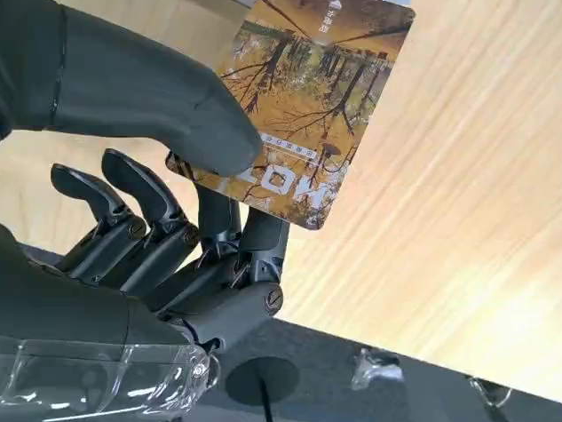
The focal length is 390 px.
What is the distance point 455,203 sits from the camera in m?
0.261

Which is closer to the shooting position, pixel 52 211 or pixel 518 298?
pixel 52 211

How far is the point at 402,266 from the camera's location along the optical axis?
0.283m

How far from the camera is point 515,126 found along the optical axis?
23.9 cm

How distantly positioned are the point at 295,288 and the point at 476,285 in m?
0.143

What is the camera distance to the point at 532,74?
0.223m

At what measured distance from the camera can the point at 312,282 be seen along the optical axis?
0.276 meters

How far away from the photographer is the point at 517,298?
32.5cm

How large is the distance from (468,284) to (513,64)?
0.533 ft

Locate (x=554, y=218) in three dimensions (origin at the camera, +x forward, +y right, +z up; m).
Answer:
(0.284, 0.191, -0.005)

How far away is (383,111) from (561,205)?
157 millimetres

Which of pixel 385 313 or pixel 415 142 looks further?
pixel 385 313

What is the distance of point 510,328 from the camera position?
345 millimetres

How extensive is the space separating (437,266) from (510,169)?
8.2 centimetres

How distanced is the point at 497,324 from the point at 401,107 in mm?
227

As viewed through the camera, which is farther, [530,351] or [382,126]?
[530,351]

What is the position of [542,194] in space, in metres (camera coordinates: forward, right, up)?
(0.270, 0.174, 0.011)

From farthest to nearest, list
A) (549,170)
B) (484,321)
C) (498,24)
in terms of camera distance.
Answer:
1. (484,321)
2. (549,170)
3. (498,24)

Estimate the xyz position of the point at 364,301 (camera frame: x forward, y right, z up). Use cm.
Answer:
(29.6, 6.2, -6.9)

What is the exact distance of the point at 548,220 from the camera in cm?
28.4

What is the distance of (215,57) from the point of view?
0.197 m

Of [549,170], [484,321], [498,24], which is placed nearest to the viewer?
[498,24]

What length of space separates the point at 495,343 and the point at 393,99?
259 millimetres
